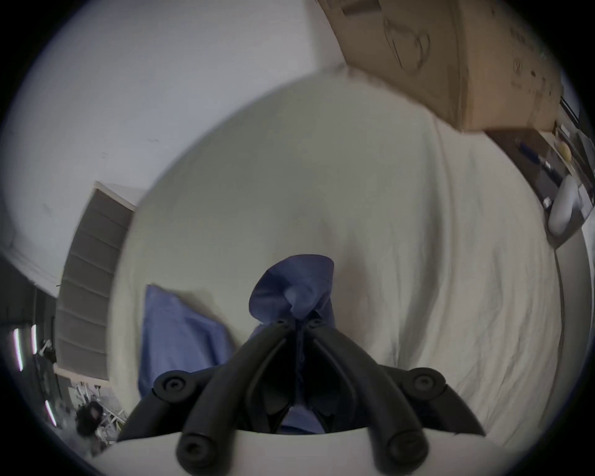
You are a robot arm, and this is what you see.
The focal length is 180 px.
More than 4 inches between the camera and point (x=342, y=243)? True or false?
true
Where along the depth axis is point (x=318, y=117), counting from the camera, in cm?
I'd say 30.1 centimeters.
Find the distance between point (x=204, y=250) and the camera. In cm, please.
About 27.0 centimeters.
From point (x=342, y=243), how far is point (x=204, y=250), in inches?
8.8 inches
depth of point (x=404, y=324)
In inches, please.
4.8 inches from the camera.
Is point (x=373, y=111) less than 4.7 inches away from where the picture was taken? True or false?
false
